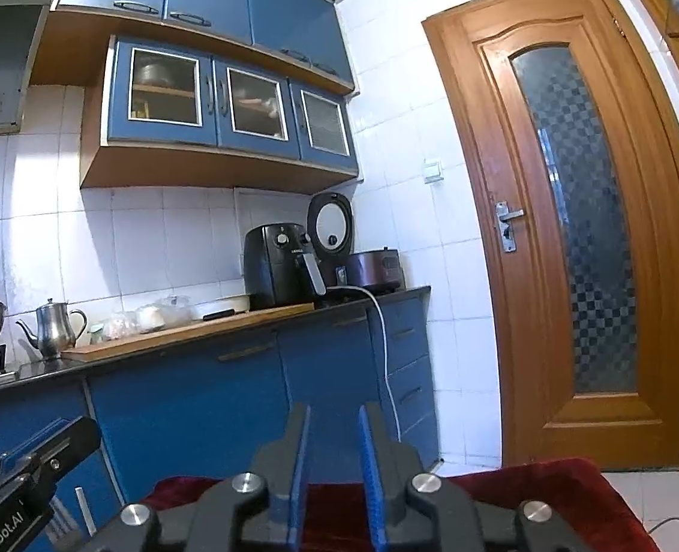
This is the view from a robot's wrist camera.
What's the z-distance of the point at (243, 61) from the camera? About 1.17 m.
depth of the point at (501, 329) It's about 1.25 m away.
Please compute the straight-line distance between the point at (501, 329) and the point at (339, 123). Roughly 1.11 m in a straight line.
How far from the camera would you say the point at (550, 216) is? I'd say 1.12 m.
Report the depth value at the point at (628, 314). The depth is 0.96 m.
